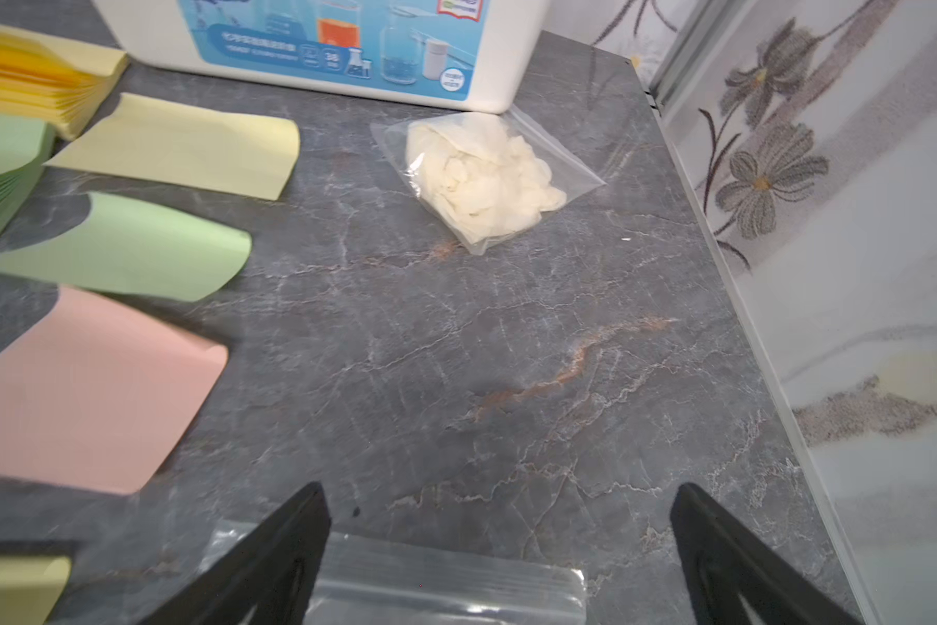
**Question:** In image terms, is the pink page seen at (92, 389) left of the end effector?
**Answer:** Yep

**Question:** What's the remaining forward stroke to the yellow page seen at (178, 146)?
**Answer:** 176 mm

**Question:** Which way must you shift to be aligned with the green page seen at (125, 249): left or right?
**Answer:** Left

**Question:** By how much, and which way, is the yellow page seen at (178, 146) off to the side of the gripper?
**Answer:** 205 mm left

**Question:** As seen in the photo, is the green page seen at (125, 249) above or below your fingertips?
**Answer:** Above

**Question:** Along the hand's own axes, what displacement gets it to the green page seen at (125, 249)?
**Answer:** 196 mm left, 30 mm up, 111 mm forward

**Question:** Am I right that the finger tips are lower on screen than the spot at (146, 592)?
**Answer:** Nope

